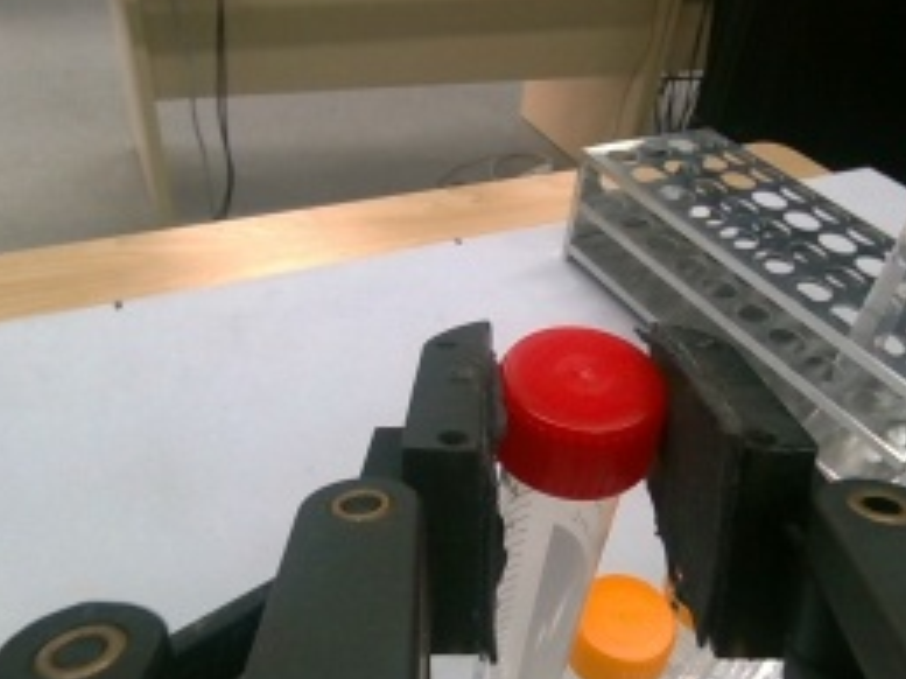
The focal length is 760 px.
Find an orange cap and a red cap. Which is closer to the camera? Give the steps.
Orange cap: at (624, 631), depth: about 14.3 cm
Red cap: at (582, 386), depth: about 9.5 cm
Compare the depths: 9.5 < 14.3
Answer: red cap
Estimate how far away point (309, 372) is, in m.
0.372
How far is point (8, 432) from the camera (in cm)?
32.0
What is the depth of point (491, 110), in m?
2.548
